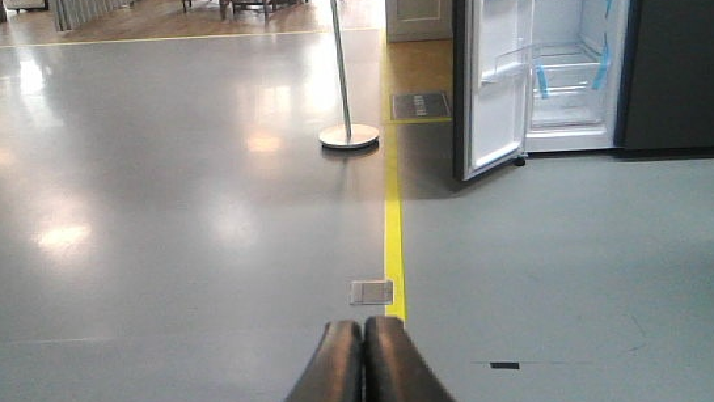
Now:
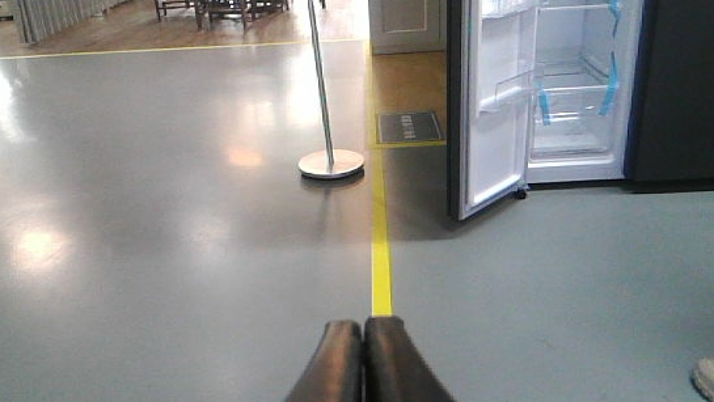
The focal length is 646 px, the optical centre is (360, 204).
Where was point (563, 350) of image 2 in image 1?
[549, 283]
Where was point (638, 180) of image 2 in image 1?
[628, 149]
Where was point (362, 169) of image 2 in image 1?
[377, 141]
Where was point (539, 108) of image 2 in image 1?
[537, 83]
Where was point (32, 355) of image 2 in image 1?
[91, 287]
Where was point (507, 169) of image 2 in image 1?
[507, 136]
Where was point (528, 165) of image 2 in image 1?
[527, 135]
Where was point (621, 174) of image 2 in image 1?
[612, 144]
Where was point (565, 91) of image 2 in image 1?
[561, 67]
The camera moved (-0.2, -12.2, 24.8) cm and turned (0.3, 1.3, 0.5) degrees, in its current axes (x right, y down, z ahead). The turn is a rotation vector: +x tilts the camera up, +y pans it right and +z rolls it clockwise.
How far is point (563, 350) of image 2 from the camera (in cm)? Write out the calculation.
Same point in image 1: (549, 283)
Lens distortion: small
Corrected for the turn = (549, 283) rotated by (-0.3, -1.3, -0.5) degrees = (534, 284)
Parallax in y = 284 - 350 = -66 px
Pixels from centre = 284 - 204 = 80 px
Depth = (focal length * move down - pixels from centre * move ahead) / parallax = (646 * (-12.2) - 80 * 24.8) / (-66) = (-7881.2 - 1984) / (-66) = -9865.2 / (-66) = 149.5 cm
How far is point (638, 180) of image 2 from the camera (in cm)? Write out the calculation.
Same point in image 1: (628, 149)
Lens distortion: small
Corrected for the turn = (628, 149) rotated by (-0.3, -1.3, -0.5) degrees = (610, 151)
Parallax in y = 151 - 180 = -29 px
Pixels from centre = 151 - 204 = -53 px
Depth = (focal length * move down - pixels from centre * move ahead) / parallax = (646 * (-12.2) - (-53) * 24.8) / (-29) = (-7881.2 - (-1314.4)) / (-29) = -6566.8 / (-29) = 226.4 cm
